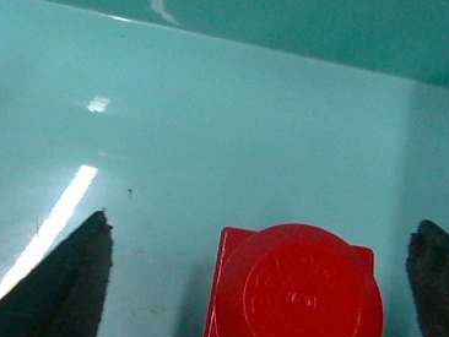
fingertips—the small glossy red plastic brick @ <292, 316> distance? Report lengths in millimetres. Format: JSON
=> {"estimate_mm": 25}
